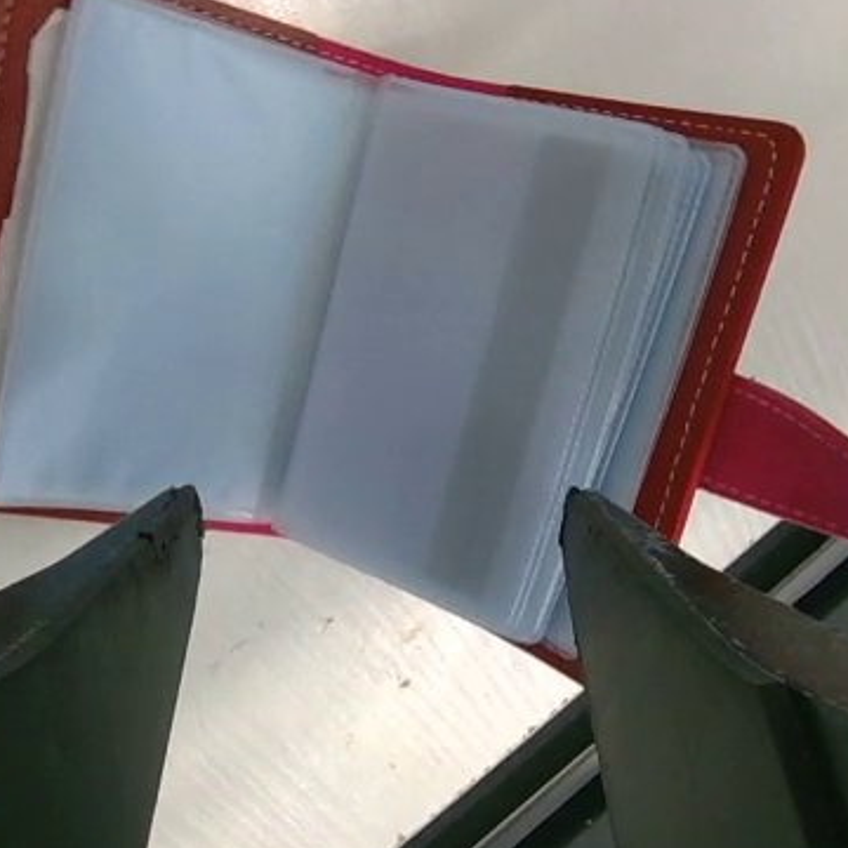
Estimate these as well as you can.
Q1. Compute the distance from the fingertips to the red tab strap seen at (778, 458). [centimeters] Reply in plain English.
A1. Distance from the fingertips to the red tab strap seen at (778, 458): 6.4cm.

Q2. Measured only along the gripper's pointing direction, how far away from the fingertips is the wallet seen at (366, 295), in centimeters? Reply in plain English.
A2. Projected onto the approach axis, the distance from the fingertips to the wallet seen at (366, 295) comes to 5.3cm.

Q3. Exercise: find the lateral displacement from the fingertips to the wallet seen at (366, 295). [centimeters] Reply in plain English.
A3. Seen from the wrist camera, the wallet seen at (366, 295) is offset from the fingertips by 0.3cm left.

